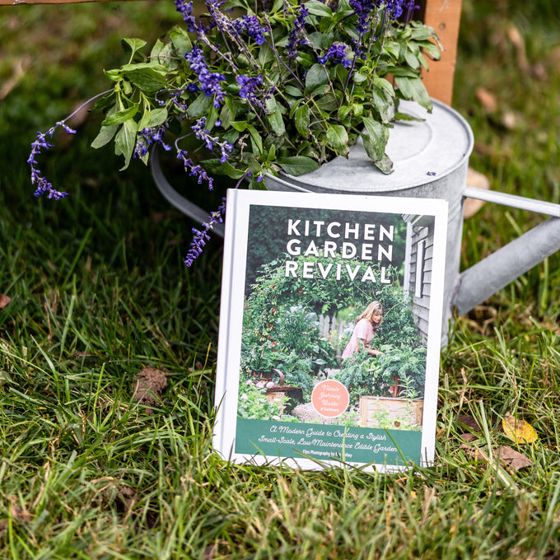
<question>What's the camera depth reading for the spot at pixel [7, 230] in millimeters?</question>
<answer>1128mm.</answer>
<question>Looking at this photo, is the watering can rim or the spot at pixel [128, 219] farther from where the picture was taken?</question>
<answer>The spot at pixel [128, 219].</answer>
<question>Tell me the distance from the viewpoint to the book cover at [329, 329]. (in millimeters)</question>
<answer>868mm.</answer>
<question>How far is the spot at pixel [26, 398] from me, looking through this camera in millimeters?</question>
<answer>891mm.</answer>
